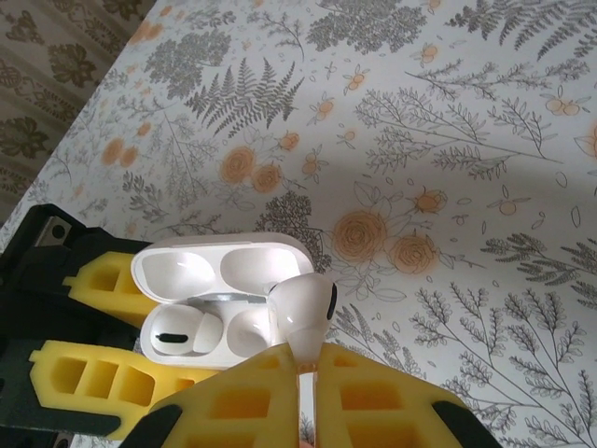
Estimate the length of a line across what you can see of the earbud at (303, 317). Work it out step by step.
Physical size ≈ 1.7 cm
Edges: (268, 305), (329, 326)
Apparent size = √((329 − 268)² + (326 − 305)²) = 65 px
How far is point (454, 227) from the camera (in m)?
0.237
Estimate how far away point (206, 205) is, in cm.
34.8
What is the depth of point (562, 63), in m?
0.243
